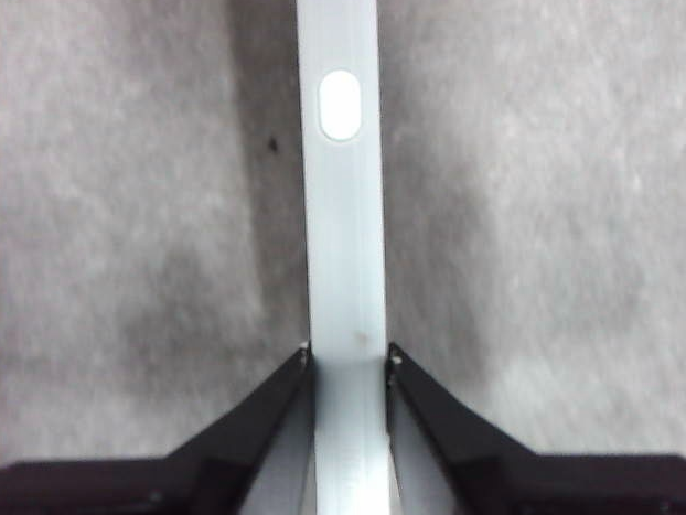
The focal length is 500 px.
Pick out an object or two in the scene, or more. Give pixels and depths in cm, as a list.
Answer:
- grey handle [344,215]: 11.4 cm

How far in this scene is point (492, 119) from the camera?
139mm

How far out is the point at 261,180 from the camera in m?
0.14

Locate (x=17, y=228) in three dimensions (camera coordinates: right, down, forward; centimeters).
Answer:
(-8.4, -0.7, 13.1)

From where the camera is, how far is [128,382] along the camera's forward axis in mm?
132

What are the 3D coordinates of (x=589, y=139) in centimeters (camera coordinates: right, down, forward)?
(6.9, -3.3, 14.1)

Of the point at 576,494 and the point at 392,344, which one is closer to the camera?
the point at 576,494

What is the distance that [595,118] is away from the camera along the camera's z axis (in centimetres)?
14.1

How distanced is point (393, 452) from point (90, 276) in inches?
3.50

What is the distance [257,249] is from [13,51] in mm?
82

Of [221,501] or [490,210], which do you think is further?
[490,210]

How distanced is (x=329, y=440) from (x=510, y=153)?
0.295 ft

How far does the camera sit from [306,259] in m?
0.14

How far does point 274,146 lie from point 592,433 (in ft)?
0.39

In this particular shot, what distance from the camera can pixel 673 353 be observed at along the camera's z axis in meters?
0.14

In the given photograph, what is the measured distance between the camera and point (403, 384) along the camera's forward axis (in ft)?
0.34

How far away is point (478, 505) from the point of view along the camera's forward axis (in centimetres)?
6.5
